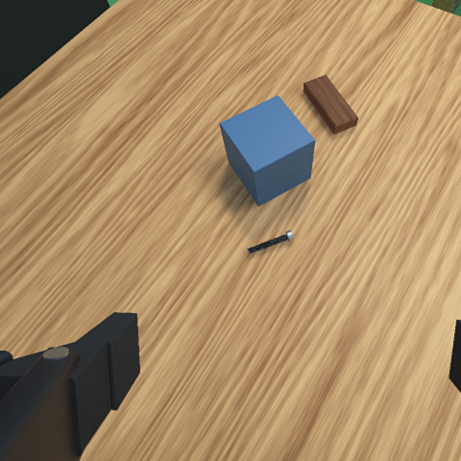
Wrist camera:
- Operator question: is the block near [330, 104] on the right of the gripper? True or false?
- True
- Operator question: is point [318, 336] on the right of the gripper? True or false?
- True
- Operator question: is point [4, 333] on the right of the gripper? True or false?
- False
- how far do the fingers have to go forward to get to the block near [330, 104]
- 0.209 metres
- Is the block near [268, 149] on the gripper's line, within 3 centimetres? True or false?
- False
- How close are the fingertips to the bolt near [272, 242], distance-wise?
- 0.147 metres
